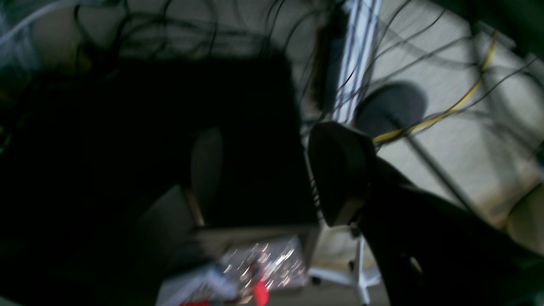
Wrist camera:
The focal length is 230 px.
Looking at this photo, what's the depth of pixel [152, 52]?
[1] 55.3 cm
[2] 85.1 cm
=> 1
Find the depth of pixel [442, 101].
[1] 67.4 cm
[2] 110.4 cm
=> 1
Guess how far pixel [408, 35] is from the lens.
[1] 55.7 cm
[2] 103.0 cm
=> 1
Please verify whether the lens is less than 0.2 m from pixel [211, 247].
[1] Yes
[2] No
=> 2
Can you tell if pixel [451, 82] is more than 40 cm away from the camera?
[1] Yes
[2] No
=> 1
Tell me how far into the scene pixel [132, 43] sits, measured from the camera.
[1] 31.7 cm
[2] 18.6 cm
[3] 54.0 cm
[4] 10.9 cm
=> 3
